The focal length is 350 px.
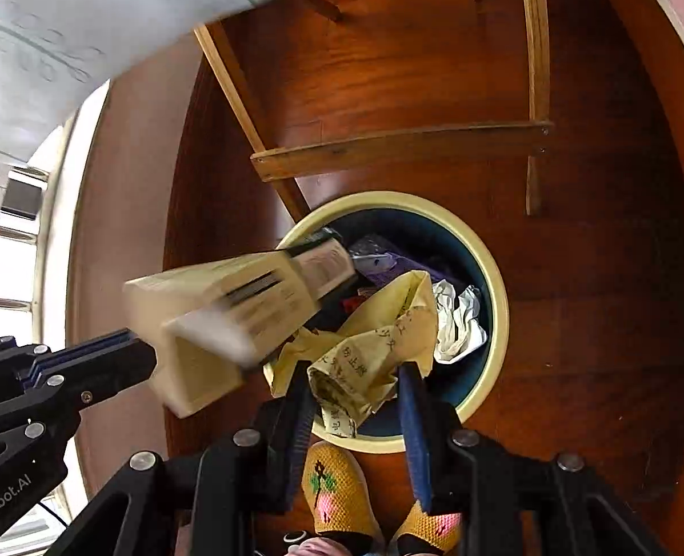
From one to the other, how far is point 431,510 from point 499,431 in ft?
1.78

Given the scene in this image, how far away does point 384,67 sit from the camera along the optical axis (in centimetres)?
66.5

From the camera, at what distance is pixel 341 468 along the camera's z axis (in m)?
0.53

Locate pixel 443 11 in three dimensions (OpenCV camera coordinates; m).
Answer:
(0.230, -0.630, 0.631)

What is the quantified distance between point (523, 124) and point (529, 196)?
167 millimetres

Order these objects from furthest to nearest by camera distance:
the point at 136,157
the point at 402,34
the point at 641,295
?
the point at 402,34
the point at 136,157
the point at 641,295

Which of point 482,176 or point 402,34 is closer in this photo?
point 482,176

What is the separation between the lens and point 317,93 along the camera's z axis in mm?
714

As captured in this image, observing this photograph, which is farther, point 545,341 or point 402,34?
point 402,34

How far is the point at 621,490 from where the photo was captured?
39.7cm

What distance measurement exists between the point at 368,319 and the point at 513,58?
71.6 centimetres

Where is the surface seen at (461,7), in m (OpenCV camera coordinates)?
(0.271, -0.640, 0.617)

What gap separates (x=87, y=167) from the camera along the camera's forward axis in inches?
18.00

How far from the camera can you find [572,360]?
47.3 cm

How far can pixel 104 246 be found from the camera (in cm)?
50.9

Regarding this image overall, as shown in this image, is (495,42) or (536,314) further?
(495,42)

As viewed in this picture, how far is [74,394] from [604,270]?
652 mm

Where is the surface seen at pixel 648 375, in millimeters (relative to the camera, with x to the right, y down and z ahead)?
(517, 169, 413)

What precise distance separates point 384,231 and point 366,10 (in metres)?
0.70

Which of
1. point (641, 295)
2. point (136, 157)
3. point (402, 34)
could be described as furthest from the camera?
point (402, 34)

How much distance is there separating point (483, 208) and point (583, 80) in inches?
14.68

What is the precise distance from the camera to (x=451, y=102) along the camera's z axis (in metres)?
0.61

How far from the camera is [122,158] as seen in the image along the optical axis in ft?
1.76
